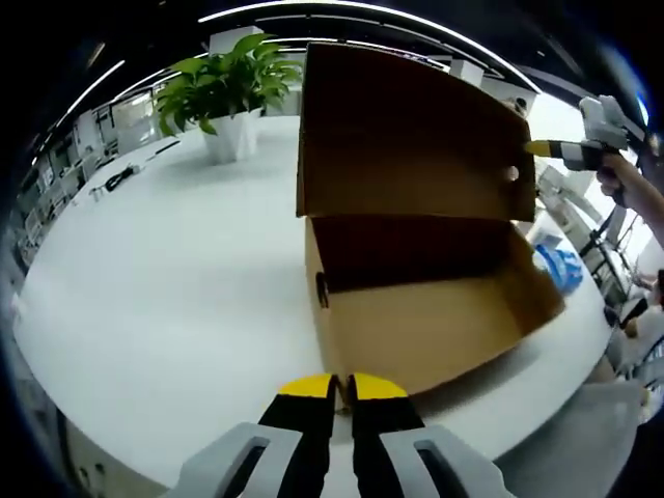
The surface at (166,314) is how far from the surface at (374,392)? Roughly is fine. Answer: 254 mm.
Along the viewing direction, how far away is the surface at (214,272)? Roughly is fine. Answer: 247 mm.
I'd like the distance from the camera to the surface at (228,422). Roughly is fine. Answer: 146 mm.
